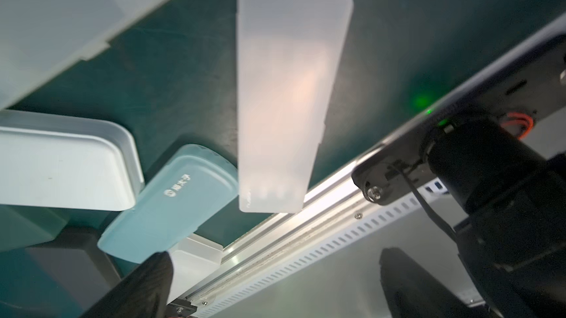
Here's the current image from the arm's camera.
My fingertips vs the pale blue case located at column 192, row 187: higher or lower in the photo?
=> lower
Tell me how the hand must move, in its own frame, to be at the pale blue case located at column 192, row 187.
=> left: 8.2 cm, down: 4.9 cm, forward: 11.8 cm
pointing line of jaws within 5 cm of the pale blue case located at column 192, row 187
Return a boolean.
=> false
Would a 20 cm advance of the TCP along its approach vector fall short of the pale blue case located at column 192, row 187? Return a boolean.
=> false
